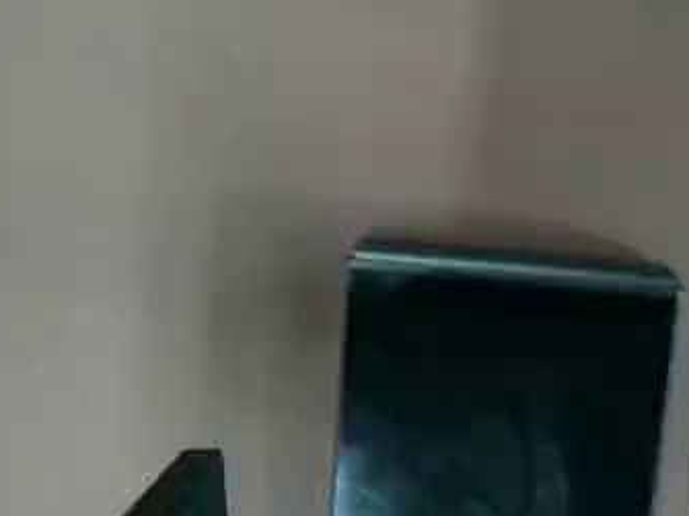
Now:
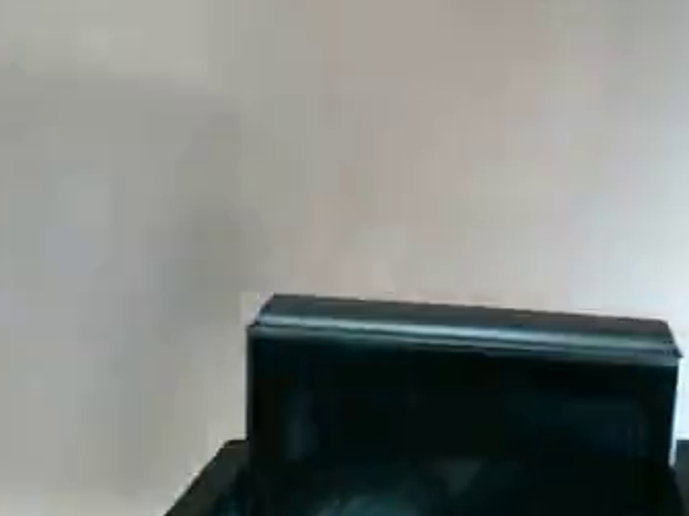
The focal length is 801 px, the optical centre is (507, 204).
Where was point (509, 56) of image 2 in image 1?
out of view
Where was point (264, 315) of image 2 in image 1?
moved
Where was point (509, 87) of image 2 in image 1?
out of view
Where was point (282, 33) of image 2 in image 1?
out of view
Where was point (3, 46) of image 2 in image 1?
out of view
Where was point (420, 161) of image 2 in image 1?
out of view
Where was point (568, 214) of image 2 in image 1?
out of view
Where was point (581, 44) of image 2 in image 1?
out of view
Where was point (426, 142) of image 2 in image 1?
out of view
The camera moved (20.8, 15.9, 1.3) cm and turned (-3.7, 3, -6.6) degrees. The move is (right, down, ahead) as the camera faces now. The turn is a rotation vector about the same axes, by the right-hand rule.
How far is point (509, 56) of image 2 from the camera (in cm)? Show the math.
In image 1: out of view, so can't triangulate
Estimated depth ≈ 20.0 cm
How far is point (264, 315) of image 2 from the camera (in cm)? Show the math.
In image 1: it moved, so can't triangulate
Estimated depth ≈ 13.6 cm
